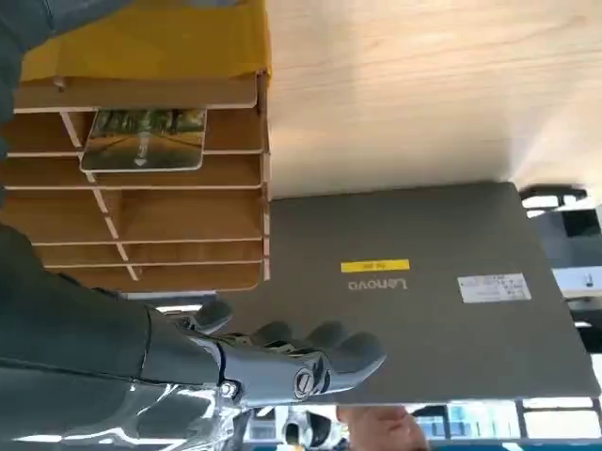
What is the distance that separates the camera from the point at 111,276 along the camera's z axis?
1.012 ft

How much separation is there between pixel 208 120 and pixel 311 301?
10.18 inches

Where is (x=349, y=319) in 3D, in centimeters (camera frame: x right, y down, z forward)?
(4.9, 9.6, 41.6)

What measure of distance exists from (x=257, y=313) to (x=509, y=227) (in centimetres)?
29.6

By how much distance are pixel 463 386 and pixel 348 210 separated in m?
0.227

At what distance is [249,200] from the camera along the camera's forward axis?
0.287m

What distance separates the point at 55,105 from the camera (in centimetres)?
18.9

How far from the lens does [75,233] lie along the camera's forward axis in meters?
0.264

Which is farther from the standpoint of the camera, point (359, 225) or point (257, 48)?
point (359, 225)

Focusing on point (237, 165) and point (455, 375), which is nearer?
point (237, 165)

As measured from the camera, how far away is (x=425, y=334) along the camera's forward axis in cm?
40.0

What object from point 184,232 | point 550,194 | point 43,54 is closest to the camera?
point 43,54

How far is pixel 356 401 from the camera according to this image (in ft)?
1.210

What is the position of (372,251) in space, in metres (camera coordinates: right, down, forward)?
(0.079, 0.029, 0.463)

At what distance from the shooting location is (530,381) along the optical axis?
365 millimetres

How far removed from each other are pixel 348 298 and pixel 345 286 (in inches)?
0.57

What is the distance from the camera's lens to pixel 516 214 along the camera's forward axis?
475 millimetres

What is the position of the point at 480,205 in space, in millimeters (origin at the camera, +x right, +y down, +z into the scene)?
(210, -24, 488)

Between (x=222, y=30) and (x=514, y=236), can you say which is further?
(x=514, y=236)

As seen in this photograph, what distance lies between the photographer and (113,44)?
198mm

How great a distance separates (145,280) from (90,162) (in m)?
0.154

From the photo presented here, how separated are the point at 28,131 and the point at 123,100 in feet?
0.216

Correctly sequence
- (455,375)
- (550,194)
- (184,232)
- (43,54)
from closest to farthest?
(43,54)
(184,232)
(455,375)
(550,194)
